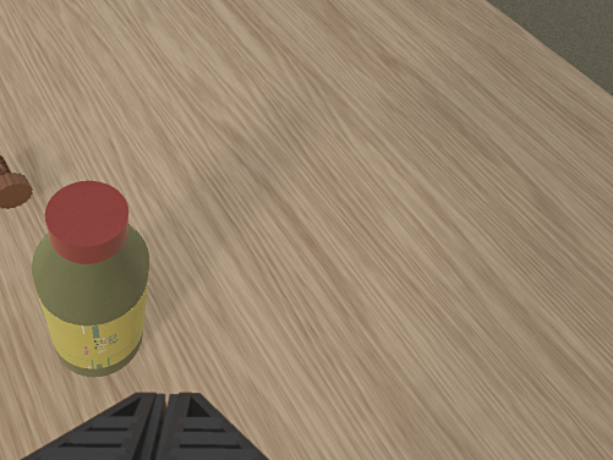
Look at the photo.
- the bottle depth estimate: 19 centimetres
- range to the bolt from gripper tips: 24 centimetres
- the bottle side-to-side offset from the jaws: left 5 centimetres
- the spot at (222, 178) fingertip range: 27 centimetres
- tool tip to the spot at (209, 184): 27 centimetres
